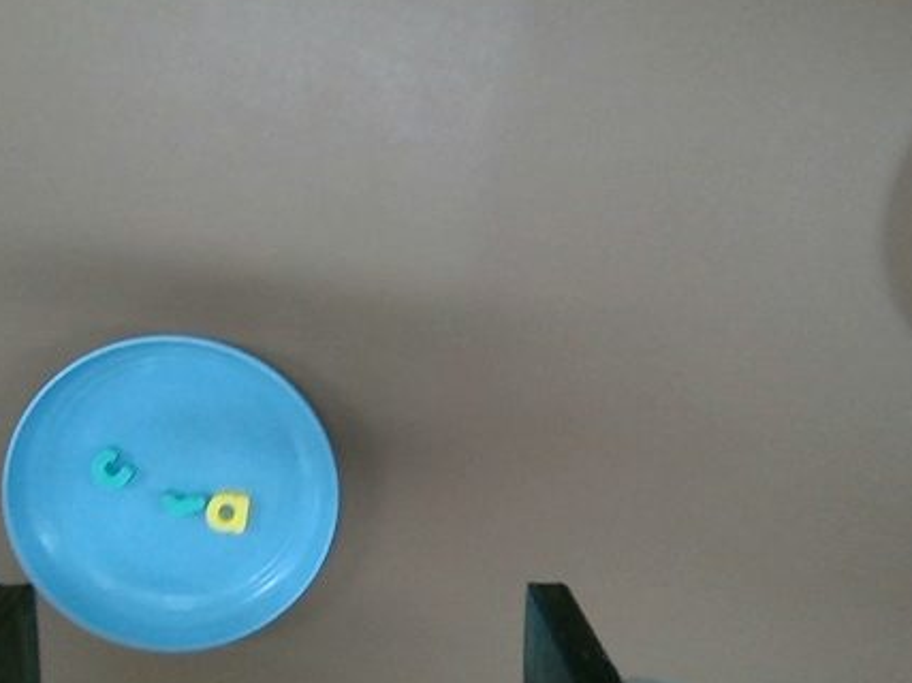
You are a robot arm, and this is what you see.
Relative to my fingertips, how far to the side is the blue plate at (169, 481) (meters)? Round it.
0.09 m left.
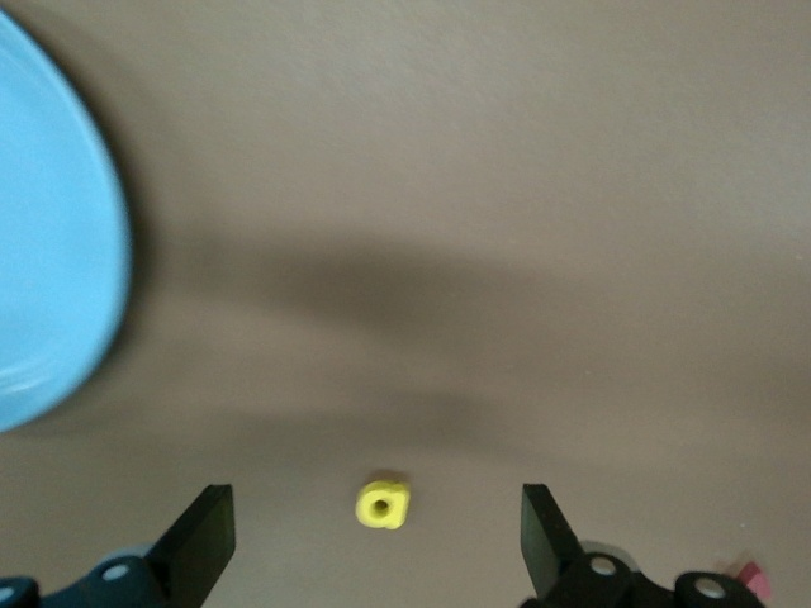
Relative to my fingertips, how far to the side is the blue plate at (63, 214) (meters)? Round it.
0.14 m left.
